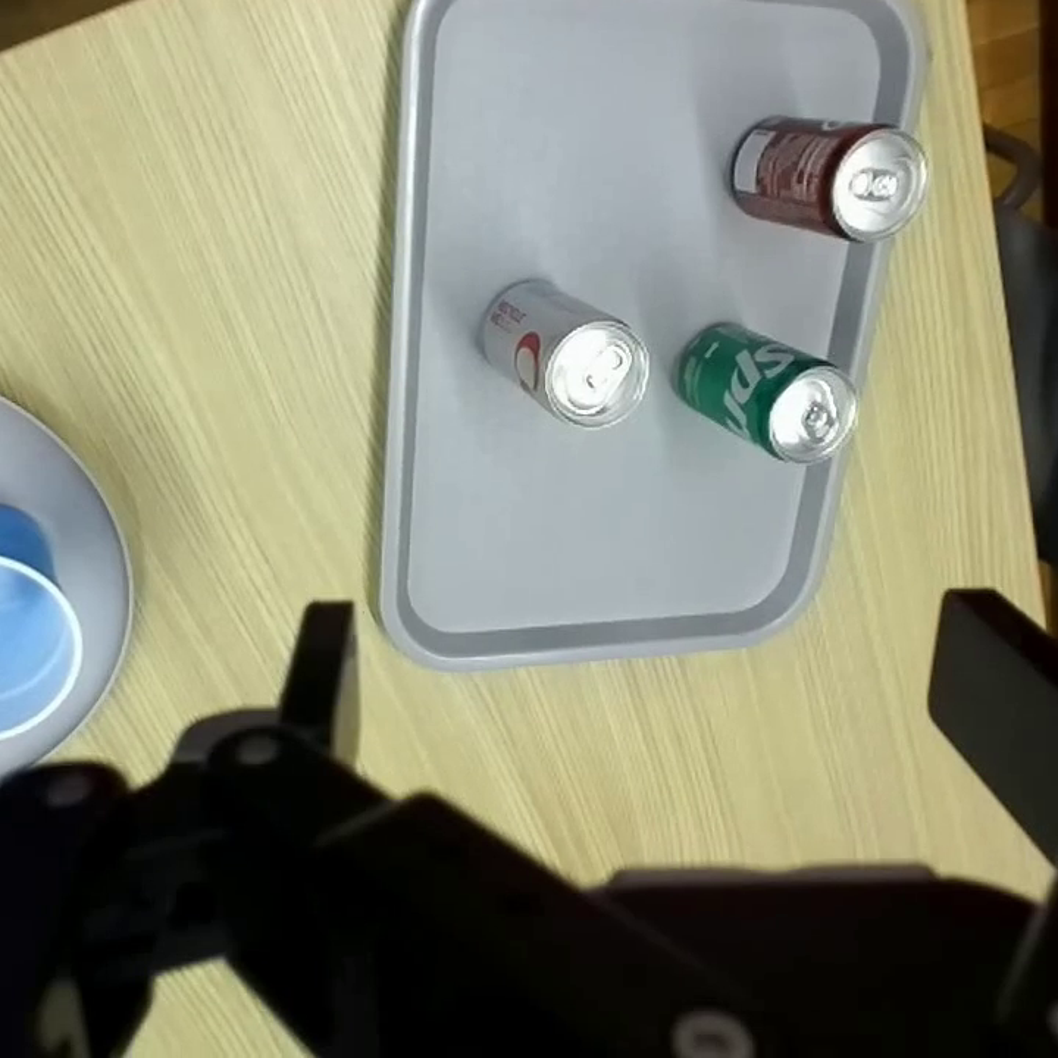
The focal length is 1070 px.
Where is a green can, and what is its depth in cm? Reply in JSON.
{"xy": [764, 390], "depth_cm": 56.6}
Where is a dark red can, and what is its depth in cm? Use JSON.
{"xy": [830, 178], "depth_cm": 52.4}
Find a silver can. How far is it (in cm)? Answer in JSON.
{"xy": [565, 354], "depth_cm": 51.4}
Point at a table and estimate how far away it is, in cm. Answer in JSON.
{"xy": [200, 322], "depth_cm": 56.9}
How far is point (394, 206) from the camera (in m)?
0.56
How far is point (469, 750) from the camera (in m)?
0.72
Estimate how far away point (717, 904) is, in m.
0.09
